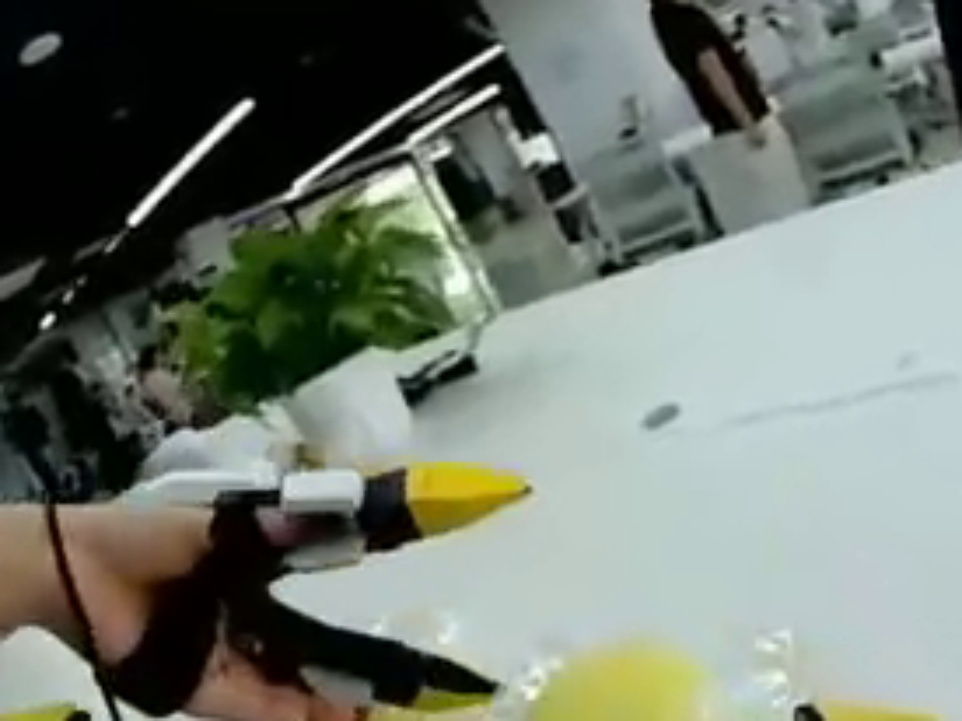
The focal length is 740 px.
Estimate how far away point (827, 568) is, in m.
0.323
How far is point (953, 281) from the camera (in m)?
0.512
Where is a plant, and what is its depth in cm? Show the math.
Location: (341, 285)
Opposite edges: (180, 350), (439, 245)
Size in pixels = √((439 − 180)² + (350 − 245)²) = 279 px
True size ≈ 36.0 cm
Distance = focal length × true size / size in pixels = 740 × 36.0 / 279 = 95.5 cm
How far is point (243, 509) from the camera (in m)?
0.300
